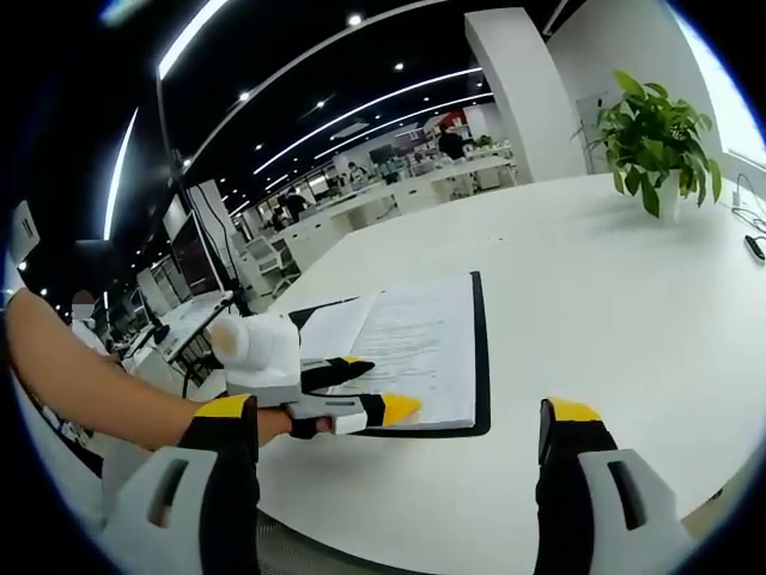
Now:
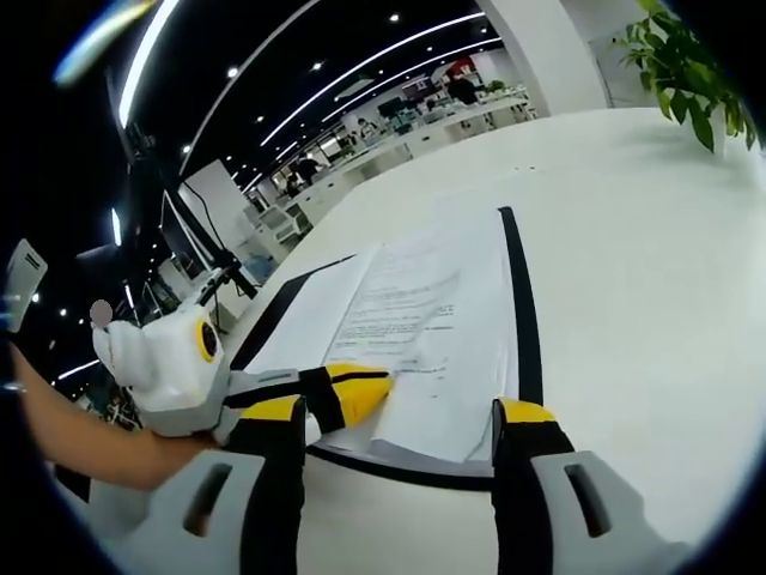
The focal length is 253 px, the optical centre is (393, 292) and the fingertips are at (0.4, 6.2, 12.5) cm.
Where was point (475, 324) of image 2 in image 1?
[454, 352]
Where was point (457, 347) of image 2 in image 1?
[441, 362]
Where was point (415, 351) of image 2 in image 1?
[414, 363]
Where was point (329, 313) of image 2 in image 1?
[340, 339]
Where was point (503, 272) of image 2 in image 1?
[470, 319]
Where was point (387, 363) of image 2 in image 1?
[393, 370]
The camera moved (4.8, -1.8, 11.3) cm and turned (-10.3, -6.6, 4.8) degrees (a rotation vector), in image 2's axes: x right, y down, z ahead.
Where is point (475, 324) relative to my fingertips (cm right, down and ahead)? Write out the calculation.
Same point in image 1: (454, 352)
Lens distortion: too large to triangulate
Estimated depth ≈ 18.6 cm
Right of the camera ≈ 6.3 cm
Down from the camera ≈ 2.4 cm
Offset = (right, down, depth) − fingertips = (6.3, 2.4, 18.6) − (0.4, 6.2, 12.5) = (5.9, -3.8, 6.1) cm
If I closed now, would that point be between the fingertips? no
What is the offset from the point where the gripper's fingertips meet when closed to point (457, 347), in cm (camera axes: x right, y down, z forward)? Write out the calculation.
Same point in image 1: (441, 362)
Lens distortion: small
With the camera's turn undone = (441, 362) rotated by (10.3, 6.6, -4.8) degrees = (474, 311)
Parallax in y = 311 − 347 = -36 px
Pixels from centre = 311 − 292 = 19 px
Depth = (focal length × move down − pixels from centre × move ahead) ÷ parallax = (253 × (-1.8) − 19 × 11.3) ÷ (-36) = (-455.4 − 214.7) ÷ (-36) = -670.1 ÷ (-36) = 18.6 cm
Right of the camera ≈ 4.9 cm
Down from the camera ≈ 4.2 cm
Offset = (right, down, depth) − fingertips = (4.9, 4.2, 18.6) − (0.4, 6.2, 12.5) = (4.5, -2.0, 6.1) cm
If I closed now, would that point be between the fingertips? no
